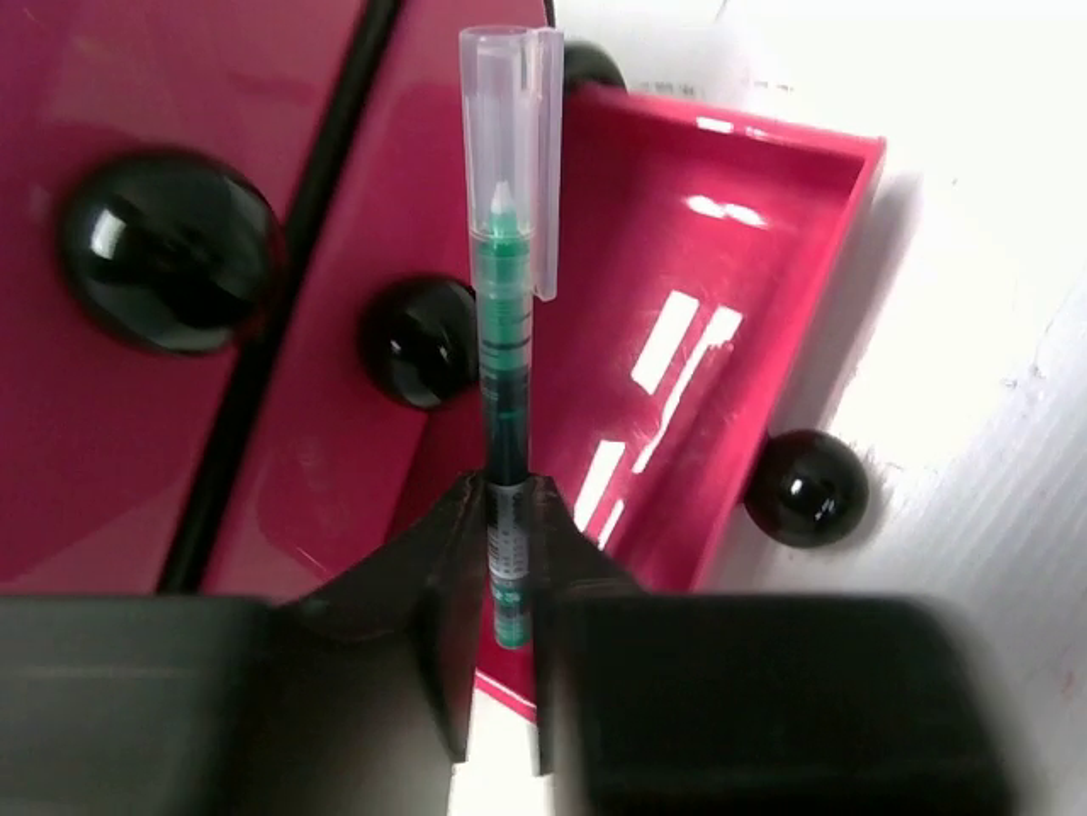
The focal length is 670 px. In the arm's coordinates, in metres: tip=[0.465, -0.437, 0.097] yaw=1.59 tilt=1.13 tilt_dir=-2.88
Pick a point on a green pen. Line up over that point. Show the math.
Green pen: at (506, 306)
Going straight down, the gripper lands at: (506, 489)
Offset right in the picture ≈ 0.021 m
Offset up in the picture ≈ 0.028 m
Picture right, in the arm's axes = (cos(yaw), sin(yaw)) = (cos(1.59), sin(1.59)) = (-0.019, 1.000)
Picture up, in the arm's axes = (-sin(yaw), cos(yaw)) = (-1.000, -0.019)
Move = offset right * picture right + offset up * picture up = 0.021 * (-0.019, 1.000) + 0.028 * (-1.000, -0.019) = (-0.028, 0.020) m
Target = tip + move = (0.465, -0.437) + (-0.028, 0.020) = (0.437, -0.417) m
Distance to move = sqrt((-0.028)^2 + 0.020^2) = 0.034 m
Lined up to begin with (within 0.02 m)? 0.034 >= 0.02, so no
